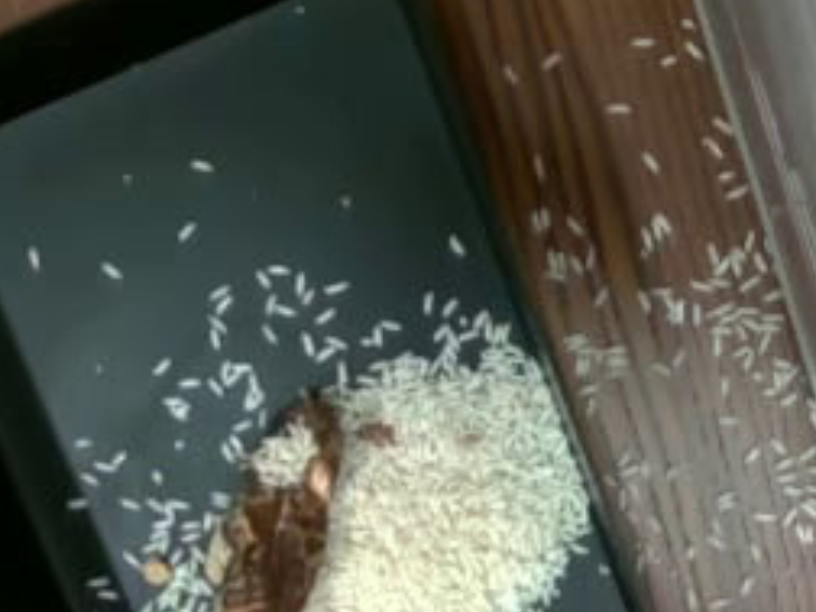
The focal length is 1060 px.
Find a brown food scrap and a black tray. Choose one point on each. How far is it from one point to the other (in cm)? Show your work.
Brown food scrap: pixel (280, 513), depth ≈ 29.6 cm
Black tray: pixel (244, 63), depth ≈ 29.6 cm
Gap across the image ≈ 12.7 cm
Depth gap = 29.6 − 29.6 = 0.0 cm
Distance = √(gap across the image² + depth gap²) = √(12.7² + 0.0²) = 12.7 cm
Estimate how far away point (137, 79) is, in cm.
30.0
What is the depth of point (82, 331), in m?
0.315
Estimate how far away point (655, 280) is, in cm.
29.7
